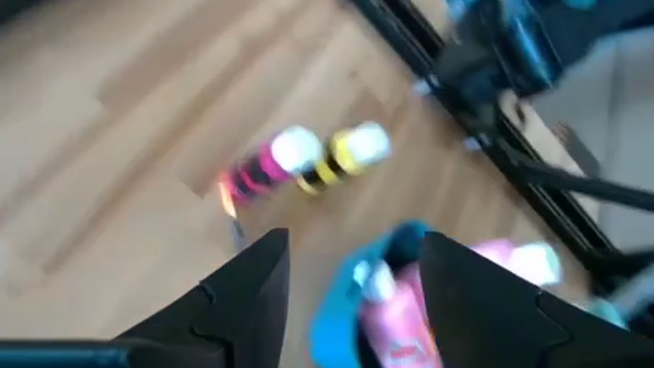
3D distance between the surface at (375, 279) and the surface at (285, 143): 12.6 cm.
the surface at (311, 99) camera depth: 46.0 cm.
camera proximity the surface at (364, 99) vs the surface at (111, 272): The surface at (111, 272).
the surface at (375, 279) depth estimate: 34.4 cm.
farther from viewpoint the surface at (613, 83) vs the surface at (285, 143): The surface at (613, 83).
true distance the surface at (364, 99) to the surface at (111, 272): 32.3 cm.
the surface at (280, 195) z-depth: 40.4 cm.
